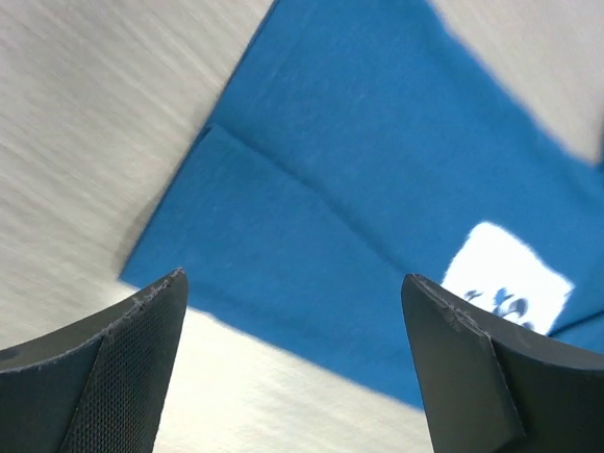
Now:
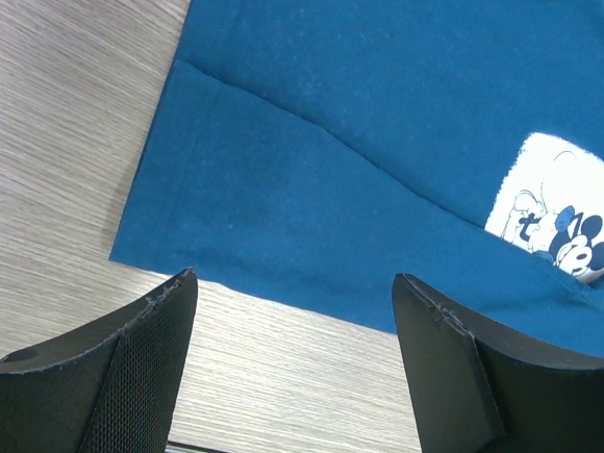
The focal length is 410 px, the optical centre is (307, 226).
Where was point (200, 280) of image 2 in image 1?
[191, 311]
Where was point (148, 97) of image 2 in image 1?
[179, 147]
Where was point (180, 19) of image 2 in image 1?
[218, 91]
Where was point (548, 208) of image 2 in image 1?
[486, 288]
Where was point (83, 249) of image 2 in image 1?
[94, 268]
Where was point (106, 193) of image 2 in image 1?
[125, 221]
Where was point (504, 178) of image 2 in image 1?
[454, 257]
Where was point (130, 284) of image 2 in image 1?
hidden
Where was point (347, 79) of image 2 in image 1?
[342, 158]
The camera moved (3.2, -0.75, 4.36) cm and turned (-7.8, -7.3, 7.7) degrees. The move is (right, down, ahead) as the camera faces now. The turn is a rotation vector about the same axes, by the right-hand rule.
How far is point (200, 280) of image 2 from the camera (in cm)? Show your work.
In image 1: (191, 311)
Lens distortion: small
With the camera's turn undone = (191, 311) rotated by (7.8, 7.3, -7.7) degrees = (256, 263)
Shift in x = 256 - 200 = 56 px
Pixels from centre = 256 - 307 = -51 px
Depth = (focal length * move right - pixels from centre * move ahead) / shift = (410 * 3.2 - (-51) * 4.36) / 56 = (1312 - (-222.36)) / 56 = 1534.36 / 56 = 27.4 cm
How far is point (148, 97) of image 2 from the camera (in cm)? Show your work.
In image 1: (179, 147)
Lens distortion: small
With the camera's turn undone = (179, 147) rotated by (7.8, 7.3, -7.7) degrees = (218, 106)
Shift in x = 218 - 148 = 70 px
Pixels from centre = 218 - 307 = -89 px
Depth = (focal length * move right - pixels from centre * move ahead) / shift = (410 * 3.2 - (-89) * 4.36) / 70 = (1312 - (-388.04)) / 70 = 1700.04 / 70 = 24.3 cm
